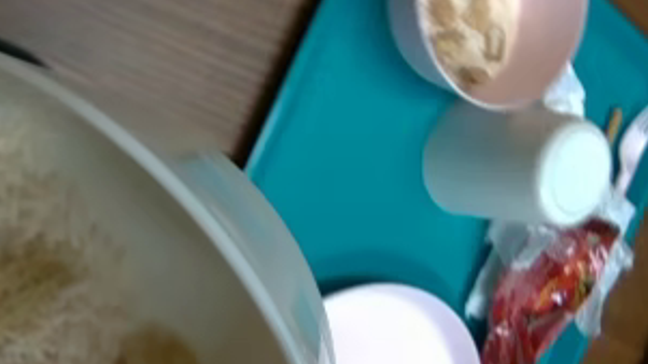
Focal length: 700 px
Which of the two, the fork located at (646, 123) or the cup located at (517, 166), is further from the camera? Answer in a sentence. Comparing the fork located at (646, 123) with the cup located at (517, 166), the object at greater depth is the fork.
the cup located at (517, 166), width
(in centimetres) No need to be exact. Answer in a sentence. The physical width of the cup located at (517, 166) comes out to 6cm.
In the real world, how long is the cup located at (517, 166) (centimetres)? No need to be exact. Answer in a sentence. The longest measurement of the cup located at (517, 166) is around 10cm.
